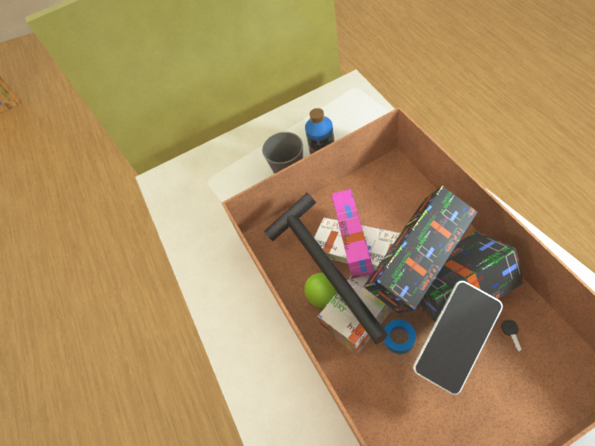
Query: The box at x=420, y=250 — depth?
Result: 68.2 centimeters.
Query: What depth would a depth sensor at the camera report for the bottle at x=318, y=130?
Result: 93.8 centimeters.
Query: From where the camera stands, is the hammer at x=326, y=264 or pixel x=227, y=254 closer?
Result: The hammer at x=326, y=264.
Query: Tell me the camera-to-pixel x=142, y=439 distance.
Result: 162.9 centimeters.
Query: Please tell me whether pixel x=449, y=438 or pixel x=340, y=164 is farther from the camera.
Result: Pixel x=340, y=164.
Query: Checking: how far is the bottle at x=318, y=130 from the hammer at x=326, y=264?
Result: 31.3 centimeters.
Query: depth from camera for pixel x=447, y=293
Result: 70.1 centimeters.
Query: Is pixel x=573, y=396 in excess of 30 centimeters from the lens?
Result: Yes.
